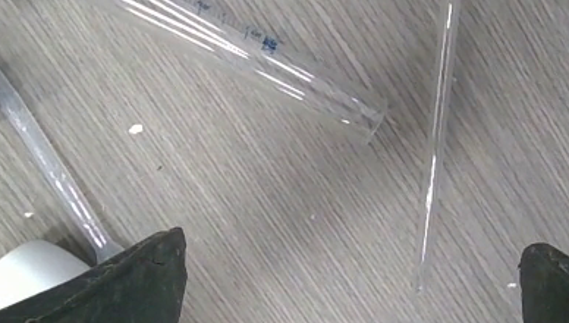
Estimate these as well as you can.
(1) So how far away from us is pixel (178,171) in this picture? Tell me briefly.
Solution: 27.6 cm from the camera.
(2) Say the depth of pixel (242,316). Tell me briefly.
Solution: That's 28.4 cm.
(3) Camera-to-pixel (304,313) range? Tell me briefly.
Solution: I'd say 28.0 cm.
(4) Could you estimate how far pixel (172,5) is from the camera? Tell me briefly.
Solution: Close to 26.3 cm.
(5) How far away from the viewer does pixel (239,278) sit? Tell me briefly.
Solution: 28.1 cm, roughly.
